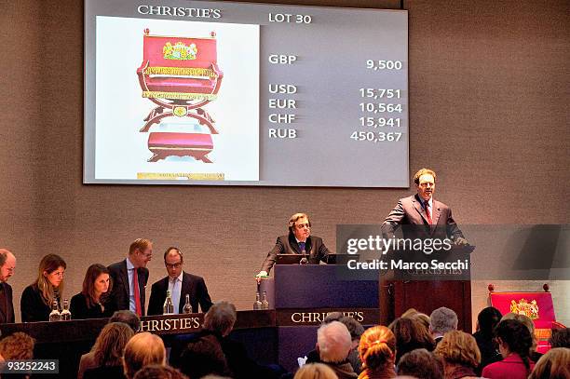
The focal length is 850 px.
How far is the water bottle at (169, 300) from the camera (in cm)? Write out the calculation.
Endpoints: (168, 289), (168, 314)
Actual size ≈ 19.7 cm
Size in the image = 314 − 289 = 25 px
Distance from the camera = focal length × actual size / size in the image = 850 × 19.7 / 25 = 669.8 cm
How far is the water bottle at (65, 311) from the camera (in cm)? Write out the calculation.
Endpoints: (65, 299), (66, 320)
Actual size ≈ 14.7 cm
Size in the image = √((66 − 65)² + (320 − 299)²) = 21 px
Distance from the camera = focal length × actual size / size in the image = 850 × 14.7 / 21 = 595.0 cm
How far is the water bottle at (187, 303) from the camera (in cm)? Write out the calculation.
Endpoints: (188, 293), (187, 314)
Actual size ≈ 16.0 cm
Size in the image = √((188 − 187)² + (314 − 293)²) = 21 px
Distance from the camera = focal length × actual size / size in the image = 850 × 16.0 / 21 = 647.6 cm
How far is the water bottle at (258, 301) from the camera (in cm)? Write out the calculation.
Endpoints: (257, 291), (257, 310)
Actual size ≈ 15.3 cm
Size in the image = 310 − 291 = 19 px
Distance from the camera = focal length × actual size / size in the image = 850 × 15.3 / 19 = 684.5 cm
